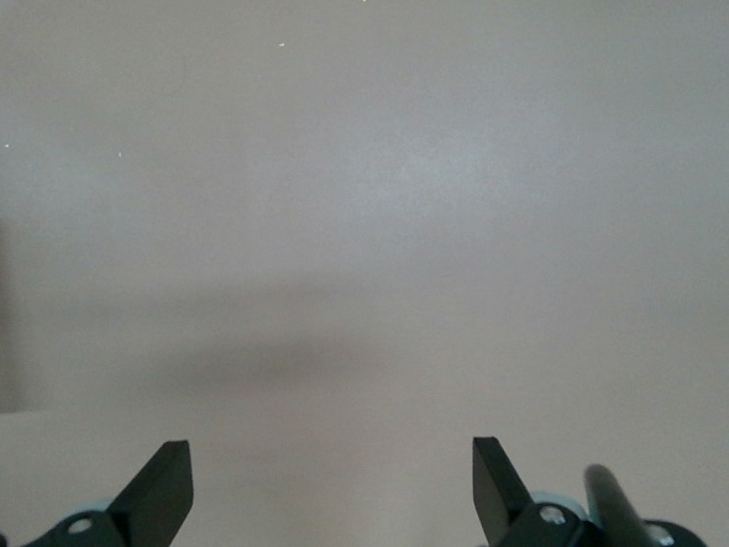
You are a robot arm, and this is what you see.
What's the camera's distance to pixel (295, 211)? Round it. 60 cm
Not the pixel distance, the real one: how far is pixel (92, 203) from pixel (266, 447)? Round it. 39 cm
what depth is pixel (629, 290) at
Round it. 62 cm
